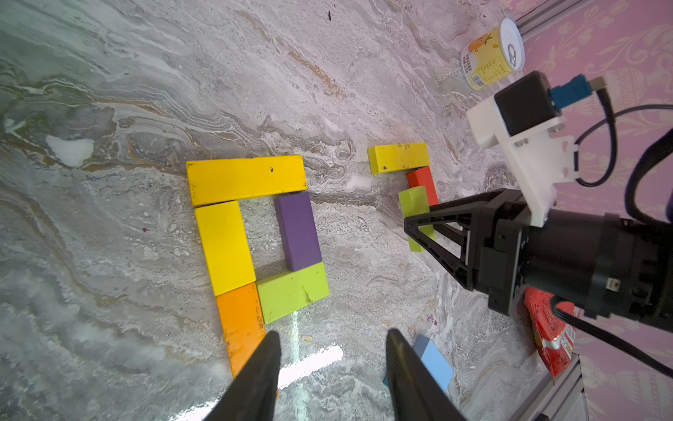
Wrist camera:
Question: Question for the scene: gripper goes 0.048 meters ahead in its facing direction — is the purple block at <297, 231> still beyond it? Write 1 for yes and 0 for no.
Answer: 1

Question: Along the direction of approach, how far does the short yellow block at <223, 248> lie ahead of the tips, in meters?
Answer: 0.079 meters more.

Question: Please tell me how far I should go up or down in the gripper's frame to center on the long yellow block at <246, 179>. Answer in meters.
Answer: Go 0.023 meters up.

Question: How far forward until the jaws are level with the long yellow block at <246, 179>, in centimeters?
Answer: Approximately 11.3 centimeters.

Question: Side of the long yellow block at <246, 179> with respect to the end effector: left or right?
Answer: Should be left.

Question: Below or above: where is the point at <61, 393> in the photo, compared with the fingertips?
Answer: In the photo, the point at <61, 393> is below the fingertips.

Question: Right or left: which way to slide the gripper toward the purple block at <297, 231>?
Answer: For the purple block at <297, 231>, it's left.

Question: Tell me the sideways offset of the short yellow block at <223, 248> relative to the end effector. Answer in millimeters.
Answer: Approximately 80 millimeters left.

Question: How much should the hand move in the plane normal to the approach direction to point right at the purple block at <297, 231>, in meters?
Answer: The gripper should go 0.031 meters left and 0.021 meters down.

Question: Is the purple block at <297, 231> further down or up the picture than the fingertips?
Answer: In the picture, the purple block at <297, 231> appears further up.

